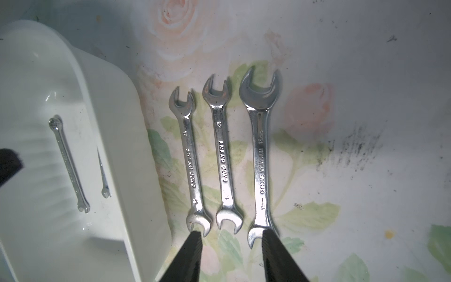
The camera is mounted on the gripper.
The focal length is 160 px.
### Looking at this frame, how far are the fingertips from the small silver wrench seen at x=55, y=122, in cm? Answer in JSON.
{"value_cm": 25}

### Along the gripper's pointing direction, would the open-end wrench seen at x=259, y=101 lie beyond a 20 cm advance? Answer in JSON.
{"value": false}

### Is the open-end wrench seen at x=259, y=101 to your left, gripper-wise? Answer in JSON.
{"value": false}

